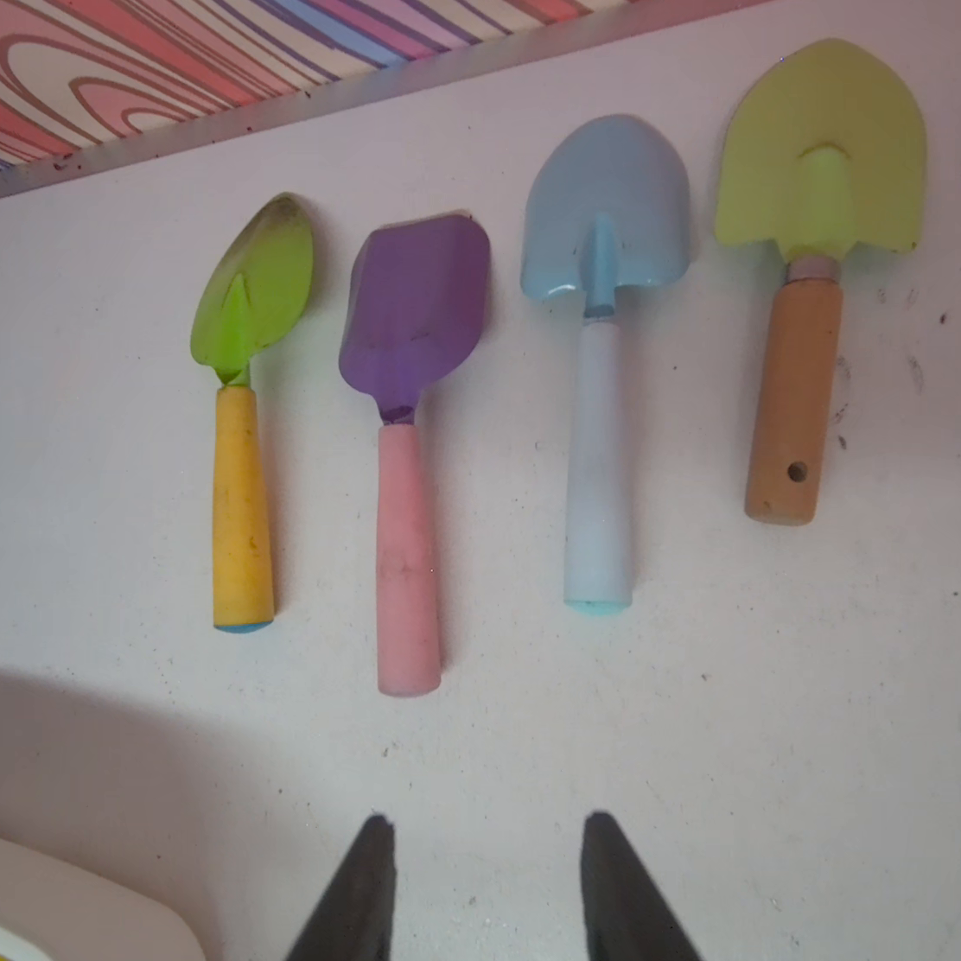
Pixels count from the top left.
Suppose someone mistakenly exchanged the positions of the yellow-green shovel @ <250, 308> and the purple shovel @ <423, 264>. Would the purple shovel @ <423, 264> end up on the right or left of the yellow-green shovel @ <250, 308> from this camera's view?
left

Which way would you flick the yellow-green shovel @ <250, 308>, right or left from the camera's view, to shrink its gap to the purple shovel @ <423, 264>?
right

